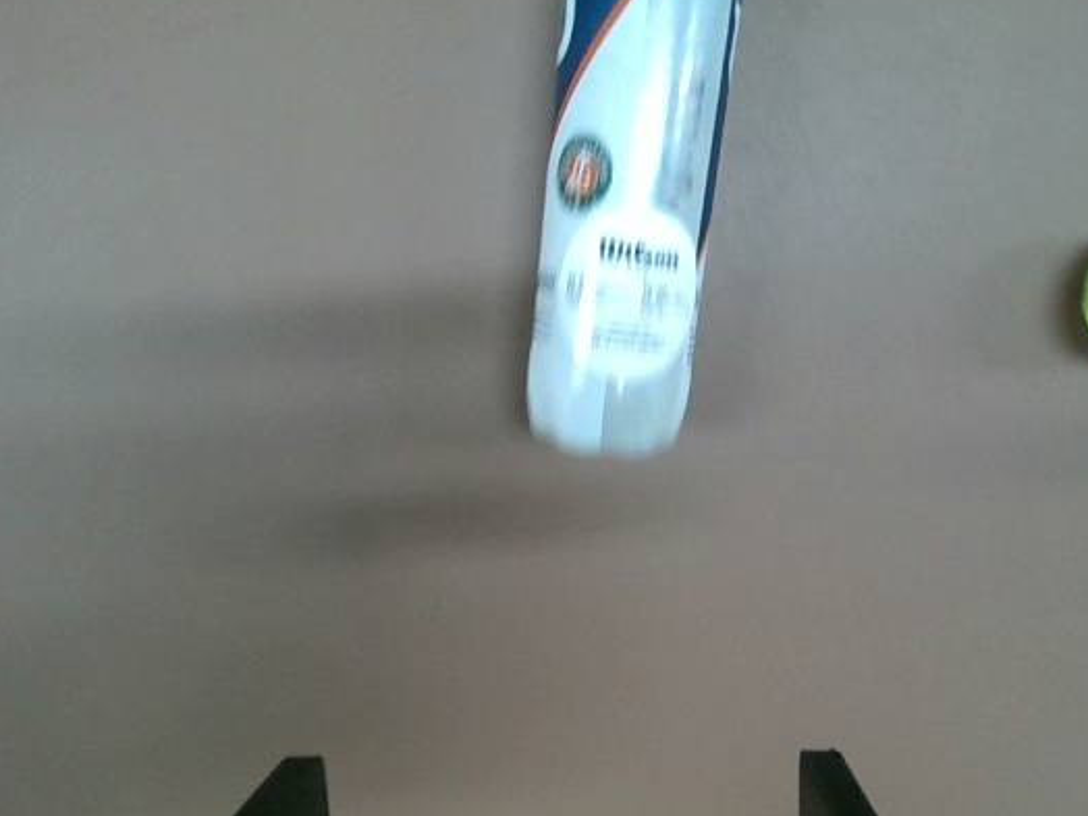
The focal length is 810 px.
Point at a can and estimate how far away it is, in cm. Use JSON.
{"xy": [634, 241], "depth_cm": 32.5}
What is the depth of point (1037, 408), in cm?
41.9
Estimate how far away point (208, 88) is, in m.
0.36
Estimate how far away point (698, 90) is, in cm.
31.0
